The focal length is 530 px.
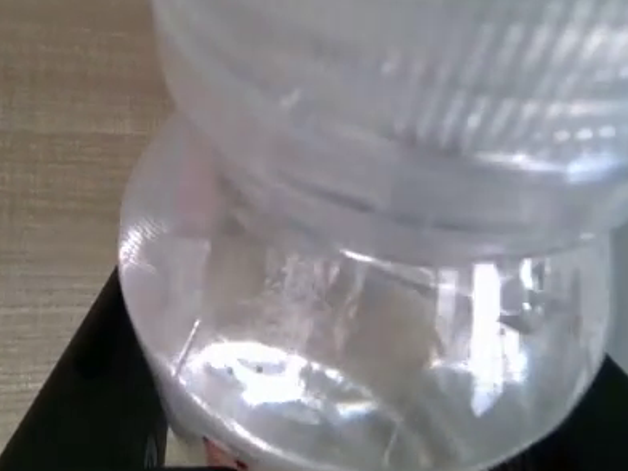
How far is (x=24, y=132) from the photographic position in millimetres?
232

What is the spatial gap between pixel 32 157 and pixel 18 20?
0.086m

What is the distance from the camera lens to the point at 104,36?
27.6cm

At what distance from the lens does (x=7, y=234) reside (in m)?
0.209

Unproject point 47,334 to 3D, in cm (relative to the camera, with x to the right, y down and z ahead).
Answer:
(-10.7, 4.0, 19.9)

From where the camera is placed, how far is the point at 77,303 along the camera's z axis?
0.684 feet

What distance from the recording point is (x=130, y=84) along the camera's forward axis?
26.8cm

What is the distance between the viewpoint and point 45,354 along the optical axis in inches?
7.67

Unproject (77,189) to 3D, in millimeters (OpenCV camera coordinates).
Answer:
(-109, -21, 230)

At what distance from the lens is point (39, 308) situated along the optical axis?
202mm

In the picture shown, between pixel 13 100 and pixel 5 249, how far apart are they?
7.9cm

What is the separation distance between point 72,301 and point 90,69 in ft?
0.420

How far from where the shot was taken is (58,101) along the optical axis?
0.247 m

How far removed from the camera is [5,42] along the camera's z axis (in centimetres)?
24.9

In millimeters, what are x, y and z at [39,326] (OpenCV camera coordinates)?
(-111, 37, 199)
